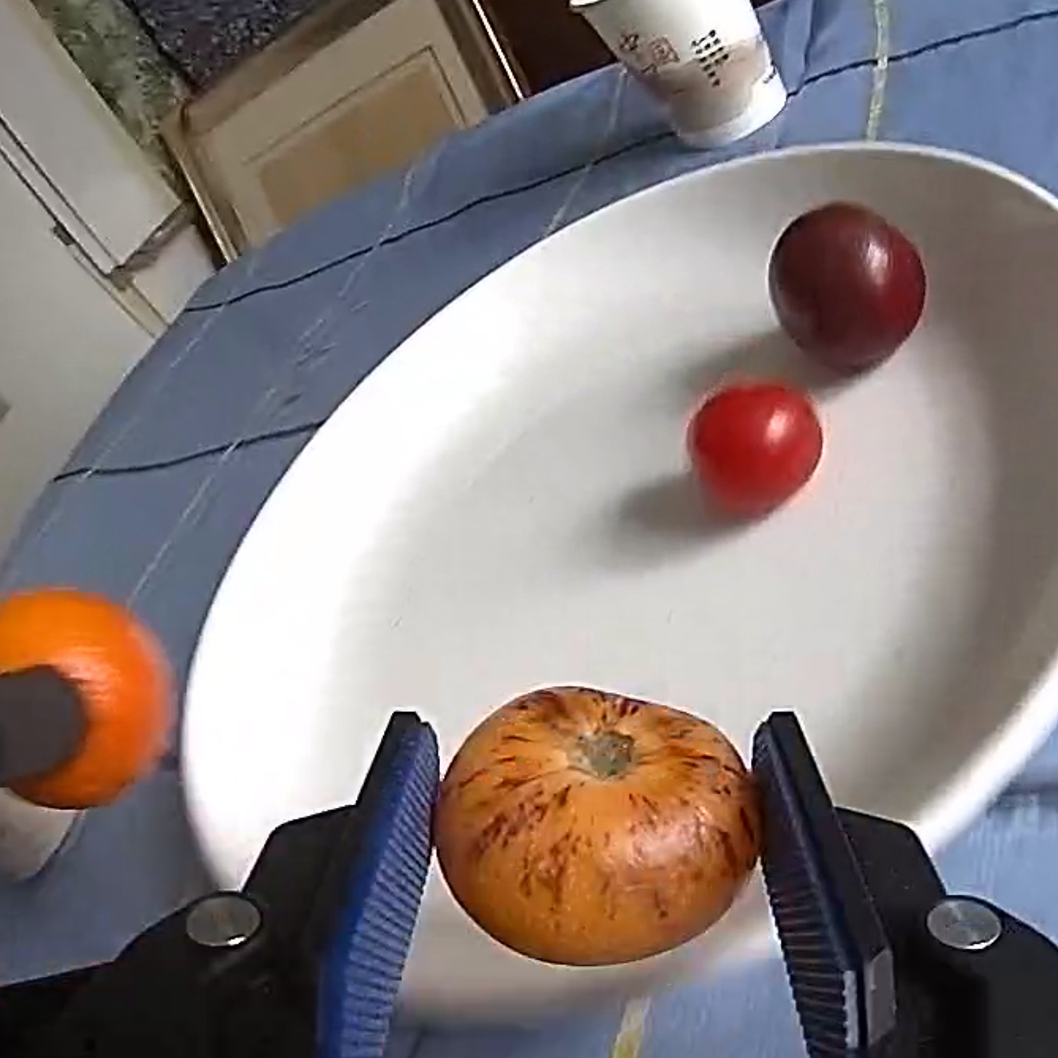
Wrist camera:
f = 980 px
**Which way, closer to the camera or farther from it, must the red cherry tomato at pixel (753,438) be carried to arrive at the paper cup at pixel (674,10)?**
farther

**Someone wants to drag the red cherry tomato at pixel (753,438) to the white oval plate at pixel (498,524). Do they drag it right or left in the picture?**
left

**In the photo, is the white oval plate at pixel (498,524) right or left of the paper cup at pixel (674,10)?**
left

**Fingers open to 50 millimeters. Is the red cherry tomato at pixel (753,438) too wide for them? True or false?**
false

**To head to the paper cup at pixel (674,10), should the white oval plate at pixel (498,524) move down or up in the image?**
up

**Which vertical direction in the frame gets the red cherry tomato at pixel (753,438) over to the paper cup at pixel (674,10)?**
up

